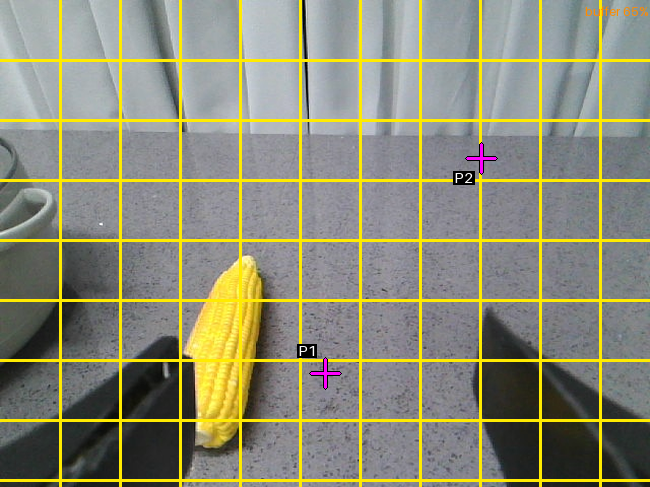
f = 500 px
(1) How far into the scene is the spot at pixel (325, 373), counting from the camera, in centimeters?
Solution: 37.9
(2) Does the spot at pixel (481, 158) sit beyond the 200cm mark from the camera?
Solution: nope
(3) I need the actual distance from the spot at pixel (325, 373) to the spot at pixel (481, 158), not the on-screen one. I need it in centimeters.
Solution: 42.2
